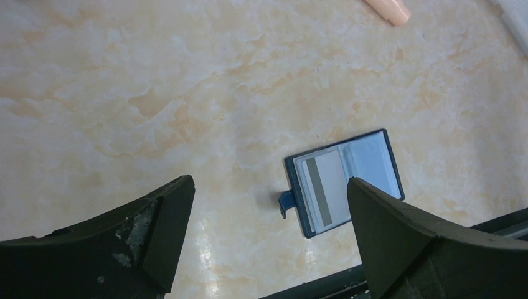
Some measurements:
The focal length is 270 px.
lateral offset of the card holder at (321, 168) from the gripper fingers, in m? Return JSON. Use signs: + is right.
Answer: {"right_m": 0.07}
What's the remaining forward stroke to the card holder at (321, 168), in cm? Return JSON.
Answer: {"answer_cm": 12}
